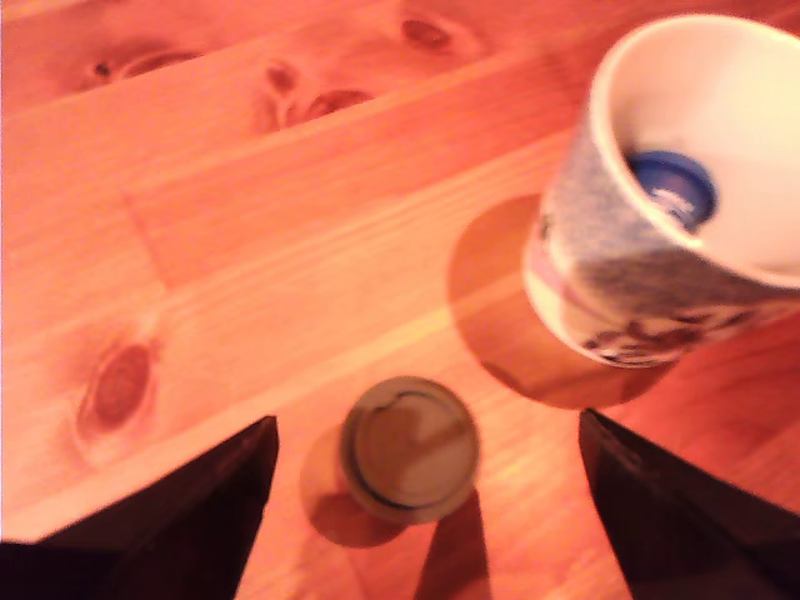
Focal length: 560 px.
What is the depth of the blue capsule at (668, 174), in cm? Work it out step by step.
Physical size ~ 3.2 cm
Endpoints: (643, 151), (712, 215)
Size in pixels = sqrt((712 - 643)**2 + (215 - 151)**2) = 94 px
Distance = focal length * physical size / size in pixels = 560 * 3.2 / 94 = 19.1 cm
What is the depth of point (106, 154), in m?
0.209
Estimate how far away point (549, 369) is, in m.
0.195
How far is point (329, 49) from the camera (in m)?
0.241
